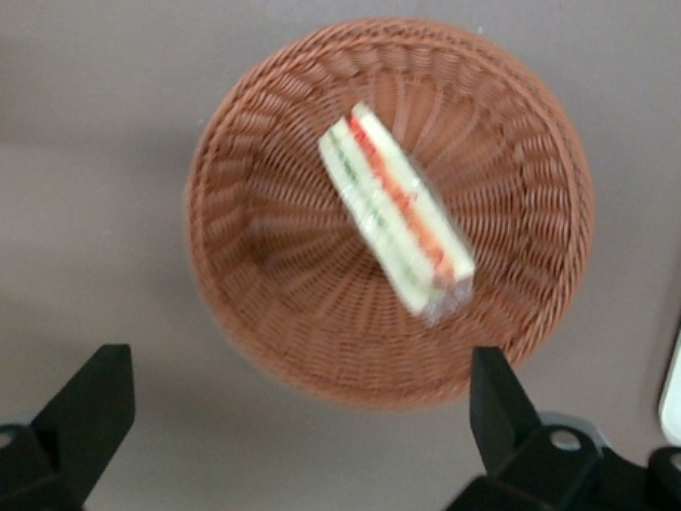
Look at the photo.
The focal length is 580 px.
Prompt: What's the actual width across the sandwich?
1) 5.1 cm 2) 1.7 cm 3) 9.0 cm 4) 2.9 cm
Response: 1

Prompt: I'd like the real length of the sandwich, please.
1) 15.3 cm 2) 27.7 cm 3) 8.5 cm
Response: 1

Prompt: Which of the round reddish-brown wicker basket and the sandwich is the camera farther from?
1) the round reddish-brown wicker basket 2) the sandwich
Response: 1

